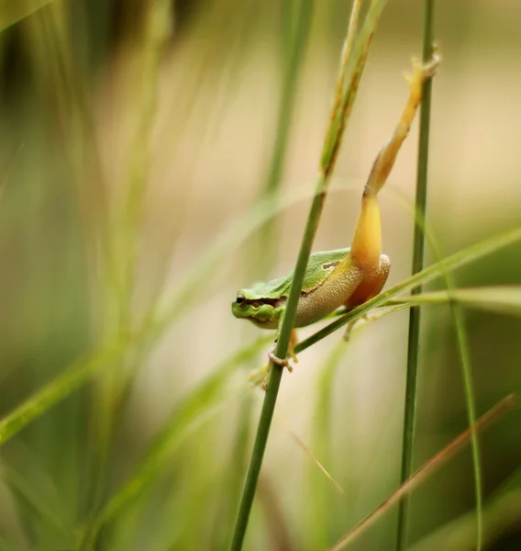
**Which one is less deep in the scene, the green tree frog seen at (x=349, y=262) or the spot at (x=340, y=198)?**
the green tree frog seen at (x=349, y=262)

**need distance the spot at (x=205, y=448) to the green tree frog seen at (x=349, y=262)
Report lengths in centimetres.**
around 7 centimetres

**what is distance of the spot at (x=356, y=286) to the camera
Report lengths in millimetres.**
around 211 millimetres

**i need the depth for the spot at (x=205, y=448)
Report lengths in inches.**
around 10 inches

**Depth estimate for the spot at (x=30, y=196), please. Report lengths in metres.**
around 0.31 metres

